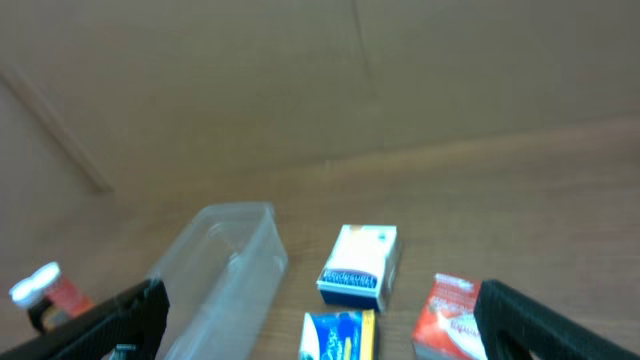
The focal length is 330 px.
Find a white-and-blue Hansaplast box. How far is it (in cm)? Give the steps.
Pixel: (354, 281)
Endpoints: (327, 260), (395, 269)
Apparent size = √((395 - 327)² + (269 - 260)²) = 69 px
Real size ≈ 8.7 cm
Distance from the camera = focal length · real size / apparent size = 330 · 8.7 / 69 = 41.6 cm
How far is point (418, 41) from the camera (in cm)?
55.2
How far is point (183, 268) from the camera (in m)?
0.455
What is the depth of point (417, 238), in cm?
45.7
